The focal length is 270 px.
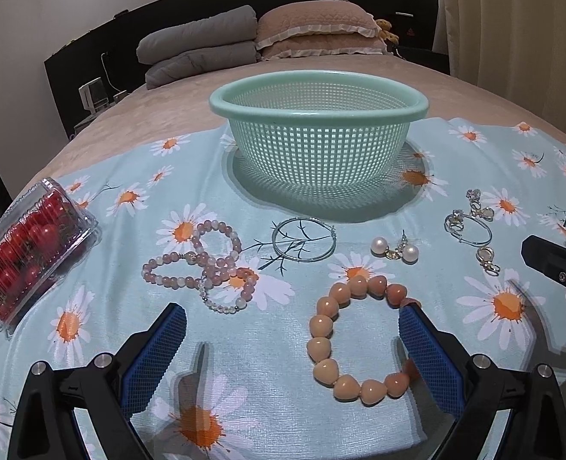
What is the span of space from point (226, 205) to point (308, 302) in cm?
11.4

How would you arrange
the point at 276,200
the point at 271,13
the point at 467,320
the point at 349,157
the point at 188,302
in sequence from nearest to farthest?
the point at 467,320
the point at 188,302
the point at 349,157
the point at 276,200
the point at 271,13

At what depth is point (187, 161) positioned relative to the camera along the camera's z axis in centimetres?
28.8

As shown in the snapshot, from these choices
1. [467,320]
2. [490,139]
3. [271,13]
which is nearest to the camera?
[467,320]

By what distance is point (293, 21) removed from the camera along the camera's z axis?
1.05m

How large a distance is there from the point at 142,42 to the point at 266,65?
0.71 metres

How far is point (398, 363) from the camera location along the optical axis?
11.1cm

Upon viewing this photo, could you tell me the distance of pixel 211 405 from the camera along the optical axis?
103 mm

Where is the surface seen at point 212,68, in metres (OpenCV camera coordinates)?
(-0.358, -0.801, 1.107)

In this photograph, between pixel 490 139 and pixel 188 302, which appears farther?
pixel 490 139

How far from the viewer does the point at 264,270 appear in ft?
0.55

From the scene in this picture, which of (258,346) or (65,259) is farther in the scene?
(65,259)

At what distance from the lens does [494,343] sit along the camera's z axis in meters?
0.10

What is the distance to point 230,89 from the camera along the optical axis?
250mm

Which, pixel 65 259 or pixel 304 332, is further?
pixel 65 259

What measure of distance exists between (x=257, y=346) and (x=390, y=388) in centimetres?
7.0

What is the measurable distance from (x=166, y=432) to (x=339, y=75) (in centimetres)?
37.8

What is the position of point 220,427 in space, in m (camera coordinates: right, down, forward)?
(-0.030, 0.091, 0.095)

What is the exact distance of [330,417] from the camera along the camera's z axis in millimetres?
97

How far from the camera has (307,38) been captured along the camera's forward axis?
110.7 cm

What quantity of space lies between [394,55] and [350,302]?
5.128ft

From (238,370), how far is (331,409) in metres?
0.05

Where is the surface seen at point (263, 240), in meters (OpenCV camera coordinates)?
(-0.014, 0.007, 0.187)
